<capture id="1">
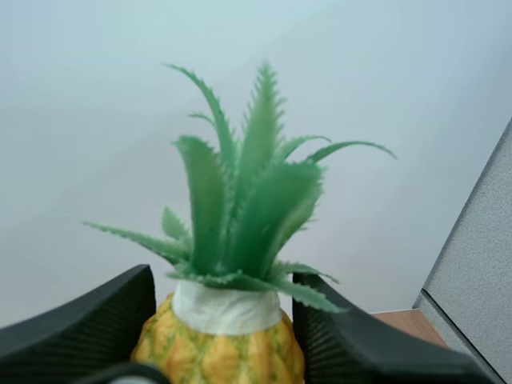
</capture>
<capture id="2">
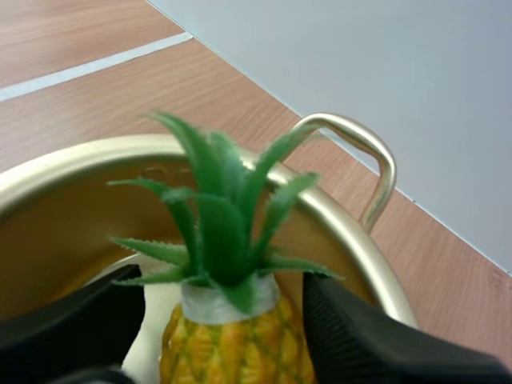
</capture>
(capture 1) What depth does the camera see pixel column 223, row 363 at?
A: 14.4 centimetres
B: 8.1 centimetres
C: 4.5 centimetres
B
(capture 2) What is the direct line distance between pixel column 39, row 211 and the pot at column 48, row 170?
1.5 centimetres
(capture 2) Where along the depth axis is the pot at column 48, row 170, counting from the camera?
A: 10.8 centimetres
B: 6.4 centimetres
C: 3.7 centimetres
A
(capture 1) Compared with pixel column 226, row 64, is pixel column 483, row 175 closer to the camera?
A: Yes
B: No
B
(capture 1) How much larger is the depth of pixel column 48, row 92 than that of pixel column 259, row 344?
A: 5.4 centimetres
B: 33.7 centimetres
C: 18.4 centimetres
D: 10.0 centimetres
C
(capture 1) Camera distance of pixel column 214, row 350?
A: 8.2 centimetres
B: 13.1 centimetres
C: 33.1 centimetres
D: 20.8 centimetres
A
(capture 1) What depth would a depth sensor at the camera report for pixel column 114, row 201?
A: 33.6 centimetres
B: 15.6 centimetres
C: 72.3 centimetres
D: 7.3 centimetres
A
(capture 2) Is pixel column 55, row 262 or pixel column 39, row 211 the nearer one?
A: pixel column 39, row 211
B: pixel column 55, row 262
A
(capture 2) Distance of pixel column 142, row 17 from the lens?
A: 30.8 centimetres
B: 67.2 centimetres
A
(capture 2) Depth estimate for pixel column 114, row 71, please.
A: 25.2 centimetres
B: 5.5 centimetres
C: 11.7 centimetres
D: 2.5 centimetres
A
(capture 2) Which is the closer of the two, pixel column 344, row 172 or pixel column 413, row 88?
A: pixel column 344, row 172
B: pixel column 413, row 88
B
